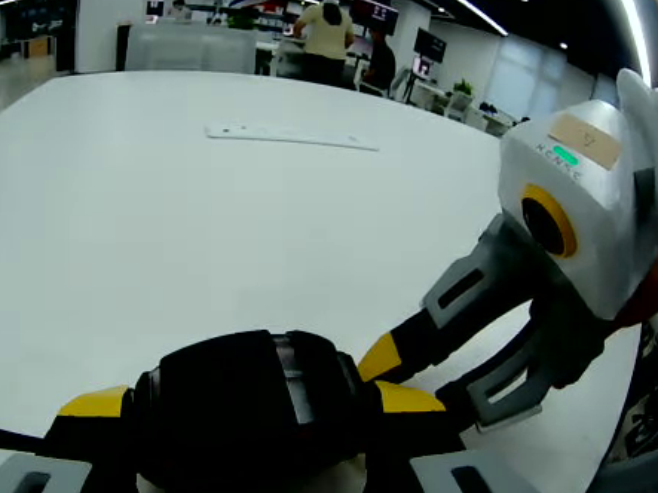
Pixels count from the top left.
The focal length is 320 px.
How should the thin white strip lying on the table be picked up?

Grip it gently by its narrow edges near the middle, since it lies flat and could slide or bend.

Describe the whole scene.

A large white table fills most of the view, with gripper fingers with yellow tips around a rounded black object in the foreground and a second white and grey gripper on the right. A thin white strip lies farther back on the table. Behind it is an office-like room with people, desks, screens and some plants.

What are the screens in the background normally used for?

They are normally used to display images, video or information from a computer.

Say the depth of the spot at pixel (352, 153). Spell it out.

forty-six centimetres

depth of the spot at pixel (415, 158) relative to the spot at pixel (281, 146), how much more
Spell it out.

twelve centimetres

